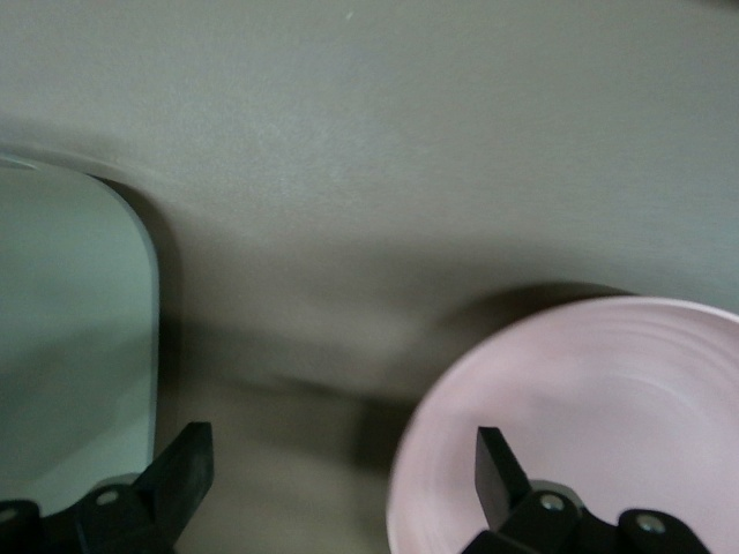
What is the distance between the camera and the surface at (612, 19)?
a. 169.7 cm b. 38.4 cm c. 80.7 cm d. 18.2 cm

d

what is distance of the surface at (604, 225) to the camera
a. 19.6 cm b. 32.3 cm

a

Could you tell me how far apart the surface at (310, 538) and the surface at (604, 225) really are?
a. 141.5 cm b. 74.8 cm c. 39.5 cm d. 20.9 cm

d

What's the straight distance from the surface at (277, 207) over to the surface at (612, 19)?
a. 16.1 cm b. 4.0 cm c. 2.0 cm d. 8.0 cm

a

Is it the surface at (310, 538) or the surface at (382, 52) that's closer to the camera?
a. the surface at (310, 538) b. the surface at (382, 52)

b

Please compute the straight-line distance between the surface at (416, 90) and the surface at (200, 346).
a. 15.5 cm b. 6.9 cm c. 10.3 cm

a

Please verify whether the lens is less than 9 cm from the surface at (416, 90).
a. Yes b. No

b

